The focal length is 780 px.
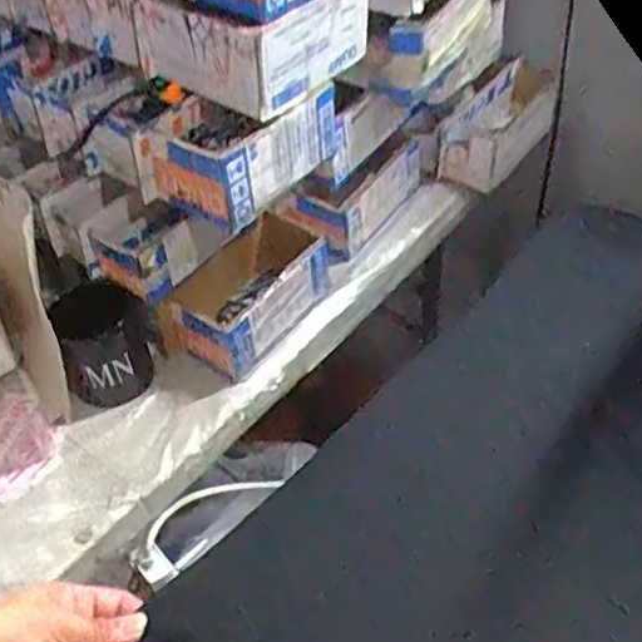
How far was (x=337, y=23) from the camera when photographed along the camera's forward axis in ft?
2.248

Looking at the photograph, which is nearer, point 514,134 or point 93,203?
point 93,203

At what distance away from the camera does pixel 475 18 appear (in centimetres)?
81.4

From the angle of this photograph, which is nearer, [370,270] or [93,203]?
[93,203]

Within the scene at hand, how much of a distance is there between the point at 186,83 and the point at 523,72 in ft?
1.588

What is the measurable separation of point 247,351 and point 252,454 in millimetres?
241

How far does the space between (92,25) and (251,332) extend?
0.319 meters

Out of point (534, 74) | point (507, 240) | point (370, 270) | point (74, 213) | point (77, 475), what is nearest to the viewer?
point (77, 475)

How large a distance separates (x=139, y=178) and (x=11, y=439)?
291 mm

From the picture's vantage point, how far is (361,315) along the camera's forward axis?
0.881m

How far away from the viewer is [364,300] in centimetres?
87.3

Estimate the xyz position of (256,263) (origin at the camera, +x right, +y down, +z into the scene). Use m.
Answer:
(-0.071, -0.063, 0.850)

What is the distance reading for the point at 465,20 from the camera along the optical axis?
2.644 ft

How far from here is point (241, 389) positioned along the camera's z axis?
77.1 centimetres

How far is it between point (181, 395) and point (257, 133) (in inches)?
10.88

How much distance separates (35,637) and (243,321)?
14.24 inches

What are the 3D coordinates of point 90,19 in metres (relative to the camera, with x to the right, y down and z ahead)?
(-0.207, -0.272, 0.694)

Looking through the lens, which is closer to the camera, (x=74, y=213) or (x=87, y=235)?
(x=87, y=235)

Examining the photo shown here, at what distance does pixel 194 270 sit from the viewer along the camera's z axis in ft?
2.522

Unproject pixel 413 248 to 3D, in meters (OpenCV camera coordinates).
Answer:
(0.110, -0.086, 0.931)

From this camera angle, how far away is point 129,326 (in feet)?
2.507

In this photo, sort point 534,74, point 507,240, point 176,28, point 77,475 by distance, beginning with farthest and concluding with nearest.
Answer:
point 507,240 > point 534,74 > point 77,475 > point 176,28

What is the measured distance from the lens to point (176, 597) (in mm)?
495
